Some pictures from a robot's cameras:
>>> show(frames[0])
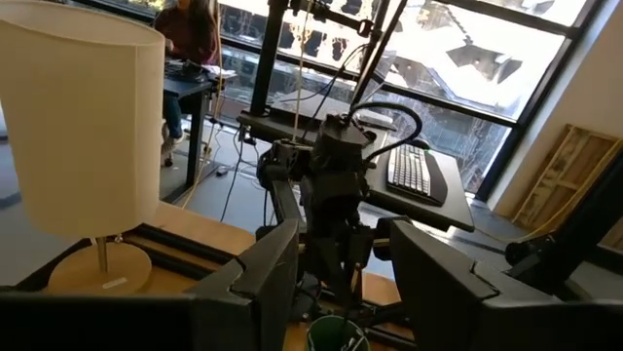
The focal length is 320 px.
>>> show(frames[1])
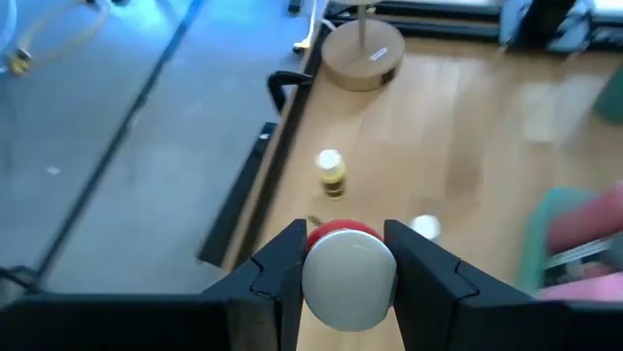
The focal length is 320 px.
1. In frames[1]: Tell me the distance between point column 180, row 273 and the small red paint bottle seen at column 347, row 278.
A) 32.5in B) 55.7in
B
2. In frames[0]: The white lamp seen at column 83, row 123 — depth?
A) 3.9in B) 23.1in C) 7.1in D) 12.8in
D
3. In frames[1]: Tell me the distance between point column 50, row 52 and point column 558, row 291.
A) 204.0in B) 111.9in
B
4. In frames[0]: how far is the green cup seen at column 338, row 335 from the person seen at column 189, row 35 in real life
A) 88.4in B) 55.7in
A
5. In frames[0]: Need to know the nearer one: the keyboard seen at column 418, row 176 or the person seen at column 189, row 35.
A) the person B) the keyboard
B
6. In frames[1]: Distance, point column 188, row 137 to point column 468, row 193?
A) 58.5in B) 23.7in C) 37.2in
A
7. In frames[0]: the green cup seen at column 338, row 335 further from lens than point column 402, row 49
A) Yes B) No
B
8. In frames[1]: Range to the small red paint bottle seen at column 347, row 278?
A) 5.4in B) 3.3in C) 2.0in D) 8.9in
B
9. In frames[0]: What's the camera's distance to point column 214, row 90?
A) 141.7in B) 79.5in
B
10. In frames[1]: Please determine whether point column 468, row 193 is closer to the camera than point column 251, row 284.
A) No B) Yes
A
